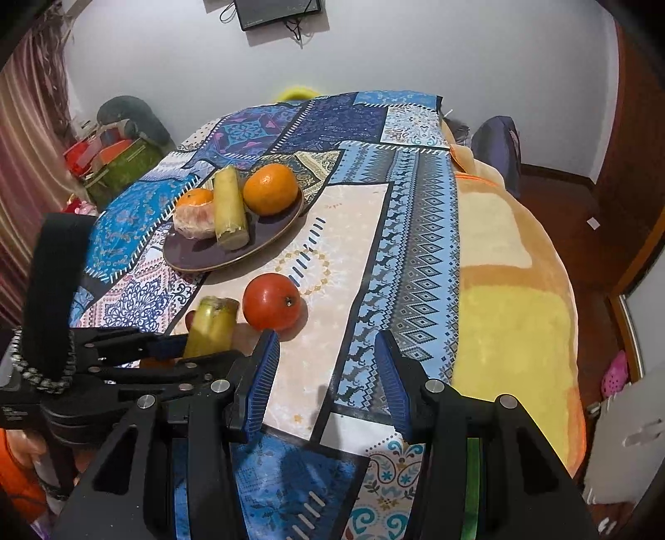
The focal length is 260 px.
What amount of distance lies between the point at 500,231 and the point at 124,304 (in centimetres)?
46.2

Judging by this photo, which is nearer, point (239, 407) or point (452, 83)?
point (239, 407)

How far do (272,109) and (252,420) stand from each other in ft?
2.242

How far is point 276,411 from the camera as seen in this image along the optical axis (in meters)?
0.168

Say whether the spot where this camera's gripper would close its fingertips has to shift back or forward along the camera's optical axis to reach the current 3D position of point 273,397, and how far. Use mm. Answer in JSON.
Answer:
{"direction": "forward", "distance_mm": 46}

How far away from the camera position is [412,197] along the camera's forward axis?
279 millimetres

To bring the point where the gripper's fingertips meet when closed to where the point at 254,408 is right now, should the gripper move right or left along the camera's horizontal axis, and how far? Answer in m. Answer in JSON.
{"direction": "left", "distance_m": 0.024}

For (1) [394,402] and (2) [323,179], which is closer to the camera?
(1) [394,402]

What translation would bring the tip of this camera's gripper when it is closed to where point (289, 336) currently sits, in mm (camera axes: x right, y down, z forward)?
(-31, 14, 78)

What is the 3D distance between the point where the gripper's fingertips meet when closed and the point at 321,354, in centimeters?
6.9

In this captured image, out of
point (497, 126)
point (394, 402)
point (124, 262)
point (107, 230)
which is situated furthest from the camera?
point (497, 126)

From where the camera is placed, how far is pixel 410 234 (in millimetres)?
248

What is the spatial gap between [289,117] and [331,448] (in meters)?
0.621

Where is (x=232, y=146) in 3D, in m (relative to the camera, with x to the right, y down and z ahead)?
(-0.198, -0.275, 0.472)

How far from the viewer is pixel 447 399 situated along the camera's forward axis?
2.67 inches

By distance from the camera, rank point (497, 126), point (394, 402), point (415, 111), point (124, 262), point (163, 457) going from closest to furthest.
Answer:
point (163, 457), point (394, 402), point (124, 262), point (415, 111), point (497, 126)

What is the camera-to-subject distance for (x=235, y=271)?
0.257 metres

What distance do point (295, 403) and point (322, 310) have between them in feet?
0.267

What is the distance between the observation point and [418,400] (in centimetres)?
7.2

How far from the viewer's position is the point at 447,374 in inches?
6.25

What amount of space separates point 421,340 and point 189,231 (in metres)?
0.259

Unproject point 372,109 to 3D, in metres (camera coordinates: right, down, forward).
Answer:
(0.098, -0.349, 0.453)

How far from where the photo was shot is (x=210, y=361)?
145 mm

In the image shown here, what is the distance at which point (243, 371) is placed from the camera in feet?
0.287

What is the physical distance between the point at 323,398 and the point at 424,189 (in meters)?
0.254

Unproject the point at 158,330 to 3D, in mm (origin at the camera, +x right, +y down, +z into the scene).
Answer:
(-171, 57, 219)

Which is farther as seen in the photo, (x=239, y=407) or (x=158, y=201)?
(x=158, y=201)
